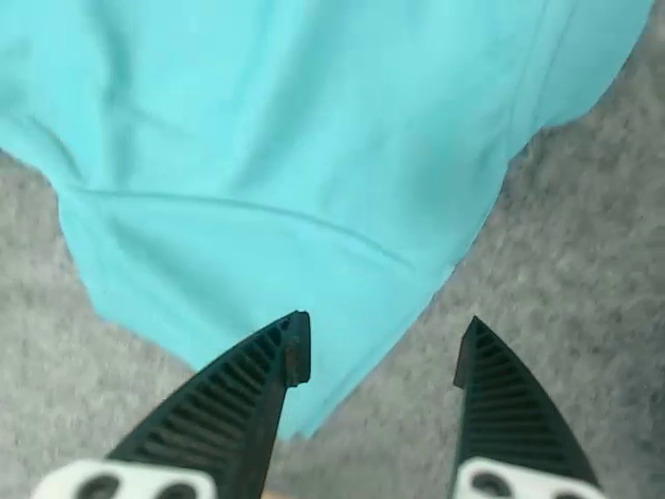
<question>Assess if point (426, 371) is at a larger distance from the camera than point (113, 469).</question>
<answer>Yes.</answer>
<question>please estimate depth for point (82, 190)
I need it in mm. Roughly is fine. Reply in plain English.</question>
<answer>Judging by eye, point (82, 190) is 186 millimeters from the camera.</answer>
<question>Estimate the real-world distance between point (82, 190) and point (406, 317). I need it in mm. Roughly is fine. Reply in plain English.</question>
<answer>The distance of point (82, 190) from point (406, 317) is about 142 millimeters.</answer>
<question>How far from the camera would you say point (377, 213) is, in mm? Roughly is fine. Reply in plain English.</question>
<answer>From where the picture was taken, point (377, 213) is about 189 millimeters away.</answer>
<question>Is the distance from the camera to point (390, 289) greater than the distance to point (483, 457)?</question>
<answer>Yes.</answer>
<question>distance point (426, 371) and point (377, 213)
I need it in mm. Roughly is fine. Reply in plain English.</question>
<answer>Taking depth into account, point (426, 371) and point (377, 213) are 77 millimeters apart.</answer>
